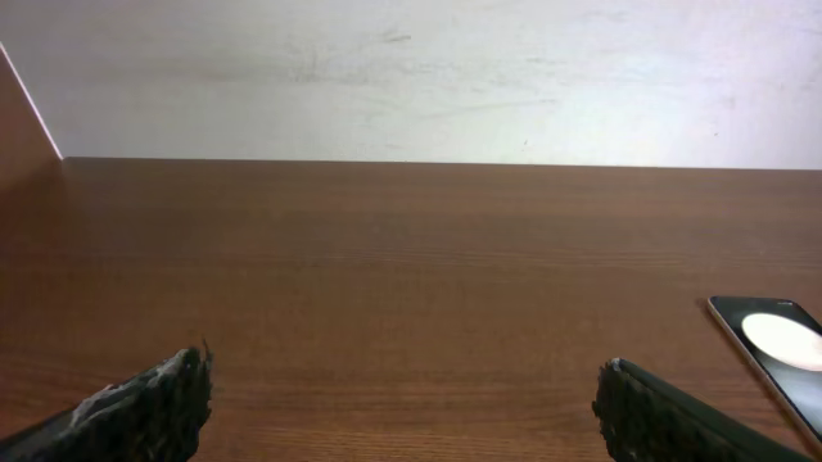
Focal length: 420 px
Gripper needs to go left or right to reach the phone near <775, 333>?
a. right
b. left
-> a
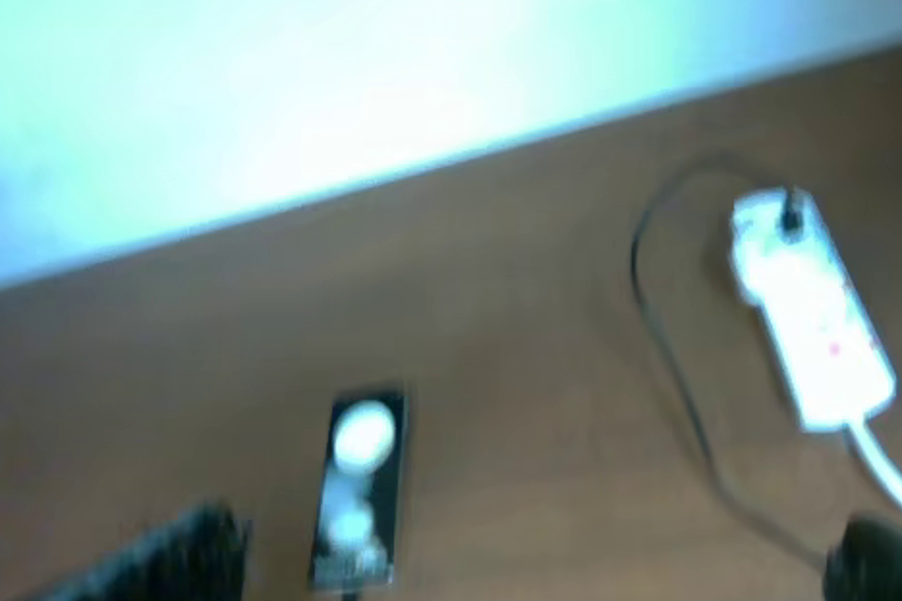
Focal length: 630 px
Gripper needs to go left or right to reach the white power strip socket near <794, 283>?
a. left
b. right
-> b
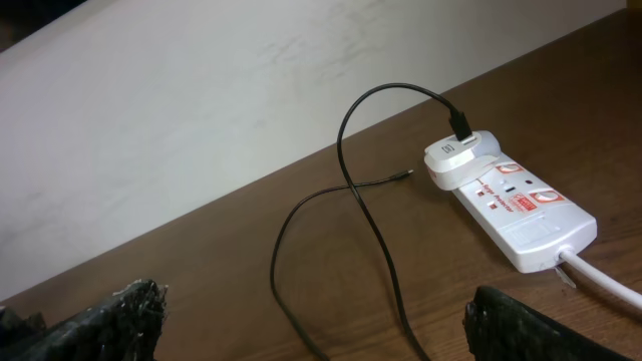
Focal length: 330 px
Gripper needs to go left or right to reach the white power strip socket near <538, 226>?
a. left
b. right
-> b
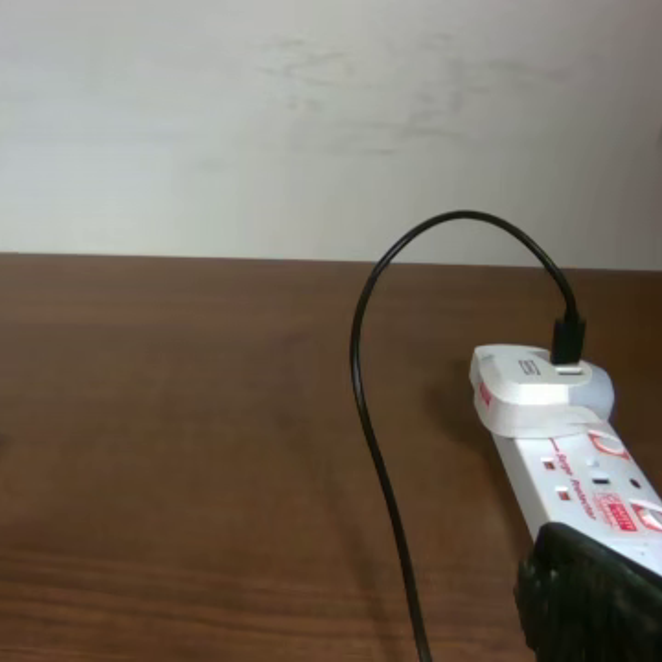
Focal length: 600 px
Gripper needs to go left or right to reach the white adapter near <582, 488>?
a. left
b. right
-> b
